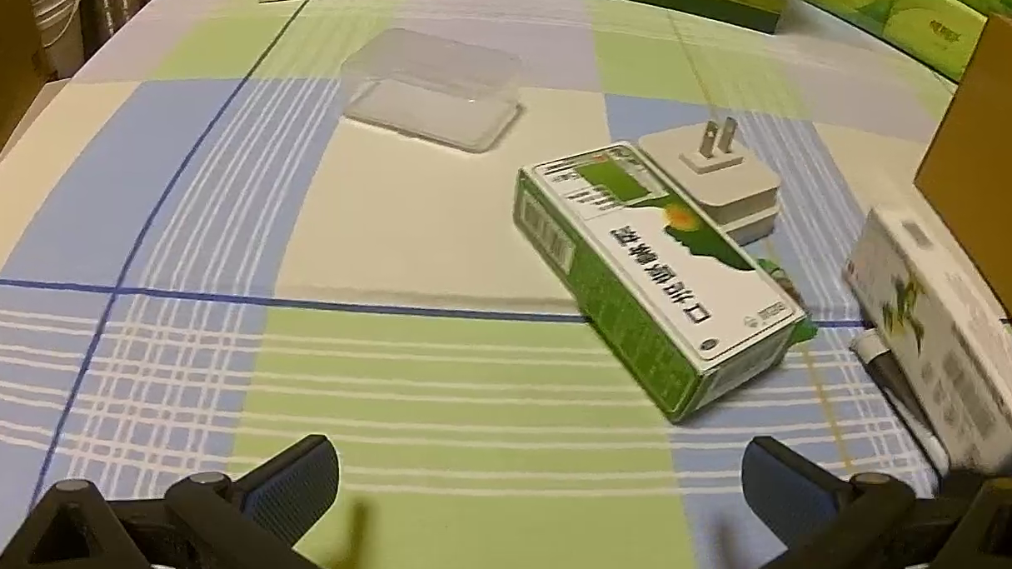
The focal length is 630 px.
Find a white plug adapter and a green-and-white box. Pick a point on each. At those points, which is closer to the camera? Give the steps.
White plug adapter: pixel (717, 172), depth: about 26.3 cm
Green-and-white box: pixel (680, 304), depth: about 20.2 cm
Compare the depths: 20.2 < 26.3
Answer: green-and-white box
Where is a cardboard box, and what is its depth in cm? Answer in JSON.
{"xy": [967, 367], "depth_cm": 18.3}
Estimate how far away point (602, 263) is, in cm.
21.5
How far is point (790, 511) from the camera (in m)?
0.11
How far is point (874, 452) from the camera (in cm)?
20.5
